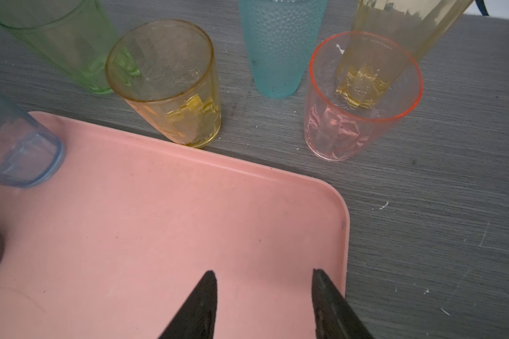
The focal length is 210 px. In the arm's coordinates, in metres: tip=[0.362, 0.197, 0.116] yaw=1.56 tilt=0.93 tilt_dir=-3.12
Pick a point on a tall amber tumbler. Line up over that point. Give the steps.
Tall amber tumbler: pixel (410, 11)
Spot straight below the gripper: (269, 274)
Gap right in the image ≈ 0.107 m
Gap up in the image ≈ 0.160 m
Image right, in the arm's axes = (cos(yaw), sin(yaw)) = (cos(1.56), sin(1.56)) = (0.011, 1.000)
Image up, in the arm's axes = (-sin(yaw), cos(yaw)) = (-1.000, 0.011)
Move = gap right × image right + gap up × image up = 0.107 × (0.011, 1.000) + 0.160 × (-1.000, 0.011) = (-0.159, 0.109) m
New position = tip + move = (0.362, 0.197) + (-0.159, 0.109) = (0.203, 0.306) m
Distance to move = √((-0.159)² + 0.109²) = 0.193 m
Lined up before moving (within 0.02 m)? 0.193 ≥ 0.02, so no
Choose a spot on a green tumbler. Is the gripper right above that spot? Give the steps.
Green tumbler: pixel (58, 30)
Spot straight below the gripper: (269, 274)
Gap right in the image ≈ -0.182 m
Gap up in the image ≈ 0.184 m
Image right, in the arm's axes = (cos(yaw), sin(yaw)) = (cos(1.56), sin(1.56)) = (0.011, 1.000)
Image up, in the arm's axes = (-sin(yaw), cos(yaw)) = (-1.000, 0.011)
Move = gap right × image right + gap up × image up = -0.182 × (0.011, 1.000) + 0.184 × (-1.000, 0.011) = (-0.186, -0.180) m
New position = tip + move = (0.362, 0.197) + (-0.186, -0.180) = (0.176, 0.017) m
Distance to move = √((-0.186)² + (-0.180)²) = 0.259 m
Lined up (within 0.02 m)? 0.259 ≥ 0.02, so no
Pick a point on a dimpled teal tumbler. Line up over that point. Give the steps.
Dimpled teal tumbler: pixel (280, 34)
Spot straight below the gripper: (269, 274)
Gap right in the image ≈ 0.013 m
Gap up in the image ≈ 0.171 m
Image right, in the arm's axes = (cos(yaw), sin(yaw)) = (cos(1.56), sin(1.56)) = (0.011, 1.000)
Image up, in the arm's axes = (-sin(yaw), cos(yaw)) = (-1.000, 0.011)
Move = gap right × image right + gap up × image up = 0.013 × (0.011, 1.000) + 0.171 × (-1.000, 0.011) = (-0.171, 0.015) m
New position = tip + move = (0.362, 0.197) + (-0.171, 0.015) = (0.191, 0.212) m
Distance to move = √((-0.171)² + 0.015²) = 0.172 m
Lined up before moving (within 0.02 m)? 0.172 ≥ 0.02, so no
